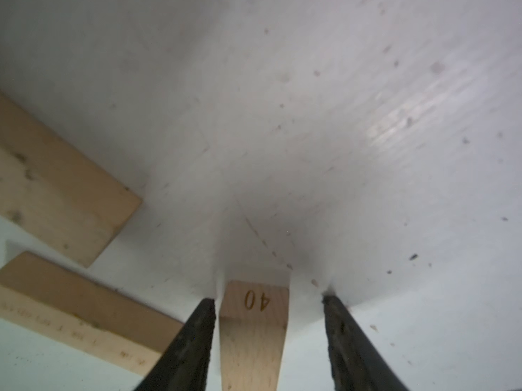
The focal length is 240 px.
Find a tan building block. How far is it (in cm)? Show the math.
Location: (253, 334)
Opposite edges: (219, 334), (286, 334)
Size in pixels = 286 − 219 = 67 px
Actual size ≈ 2.4 cm
Depth = focal length × actual size / size in pixels = 240 × 2.4 / 67 = 8.6 cm
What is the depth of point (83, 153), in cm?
7.3
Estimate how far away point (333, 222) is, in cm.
7.6
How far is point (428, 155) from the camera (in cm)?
6.2
